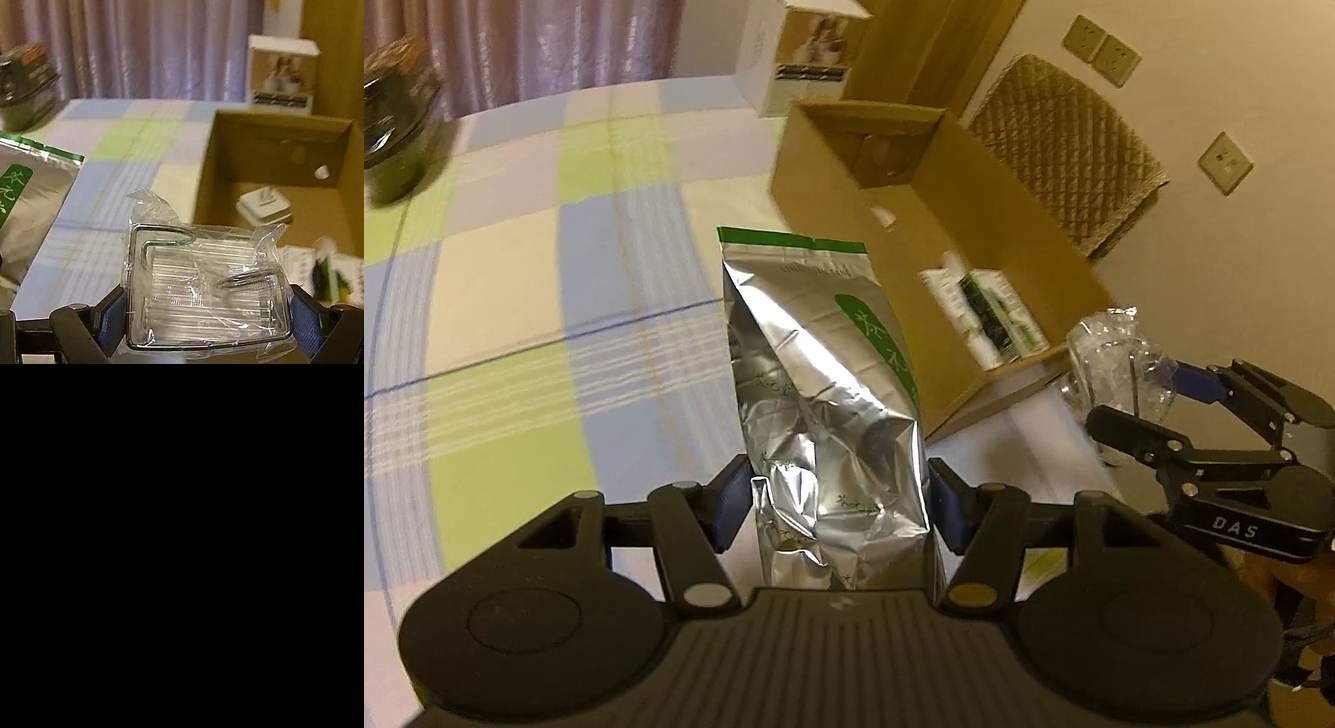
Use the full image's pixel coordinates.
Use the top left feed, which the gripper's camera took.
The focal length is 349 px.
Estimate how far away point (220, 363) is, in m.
0.309
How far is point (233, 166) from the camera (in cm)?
56.0
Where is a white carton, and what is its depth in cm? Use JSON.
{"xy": [282, 77], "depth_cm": 63.0}
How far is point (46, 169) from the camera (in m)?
0.235
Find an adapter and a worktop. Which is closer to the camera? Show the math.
Adapter: at (264, 206), depth ≈ 48.8 cm
Worktop: at (126, 146), depth ≈ 67.2 cm
Compare the depths: 48.8 < 67.2
Closer to the camera: adapter
